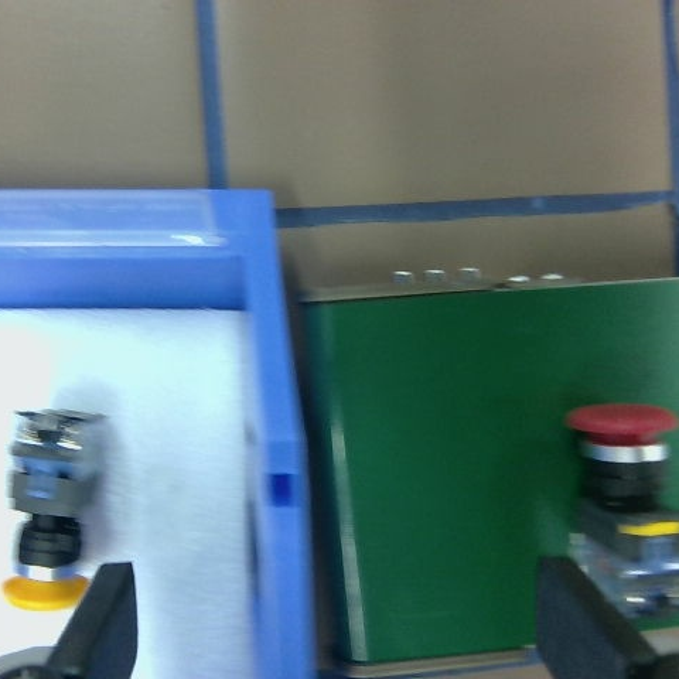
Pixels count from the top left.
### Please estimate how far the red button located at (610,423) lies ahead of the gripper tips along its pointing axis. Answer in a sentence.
The along-axis distance from the fingertips to the red button located at (610,423) works out to 105 mm.

